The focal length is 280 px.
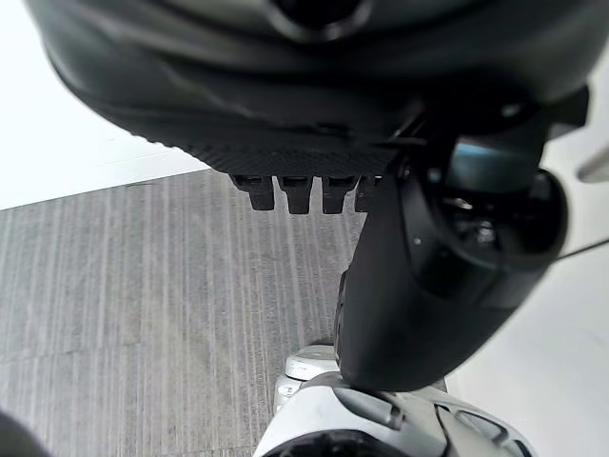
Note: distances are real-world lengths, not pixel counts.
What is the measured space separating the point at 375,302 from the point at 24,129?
74.8 cm

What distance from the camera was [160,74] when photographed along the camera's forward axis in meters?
0.044

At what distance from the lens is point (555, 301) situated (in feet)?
0.767

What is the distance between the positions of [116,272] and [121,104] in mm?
780

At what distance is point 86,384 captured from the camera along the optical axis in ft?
2.021

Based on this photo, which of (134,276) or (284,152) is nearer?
(284,152)

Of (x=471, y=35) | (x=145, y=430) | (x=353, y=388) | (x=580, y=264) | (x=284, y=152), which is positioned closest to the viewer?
(x=471, y=35)

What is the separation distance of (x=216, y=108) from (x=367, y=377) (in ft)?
0.251

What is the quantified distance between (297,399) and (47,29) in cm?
11.3

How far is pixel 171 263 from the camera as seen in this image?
67.2cm

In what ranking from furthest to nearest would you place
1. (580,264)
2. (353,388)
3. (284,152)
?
(580,264)
(353,388)
(284,152)

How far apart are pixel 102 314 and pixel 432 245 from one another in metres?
0.814

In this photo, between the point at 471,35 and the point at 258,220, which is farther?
the point at 258,220

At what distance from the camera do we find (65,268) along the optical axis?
0.698m

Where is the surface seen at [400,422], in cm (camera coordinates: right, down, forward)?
(2.6, 5.6, 8.9)

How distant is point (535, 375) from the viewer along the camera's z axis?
26.8 centimetres

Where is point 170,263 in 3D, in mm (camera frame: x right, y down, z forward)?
(-346, 48, 672)

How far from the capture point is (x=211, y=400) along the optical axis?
584mm

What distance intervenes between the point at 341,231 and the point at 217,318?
1.097 ft

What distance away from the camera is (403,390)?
0.272ft

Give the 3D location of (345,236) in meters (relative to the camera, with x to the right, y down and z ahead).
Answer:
(0.065, -0.014, 0.642)

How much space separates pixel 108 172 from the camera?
2.223 feet

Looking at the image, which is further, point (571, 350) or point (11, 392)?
point (11, 392)
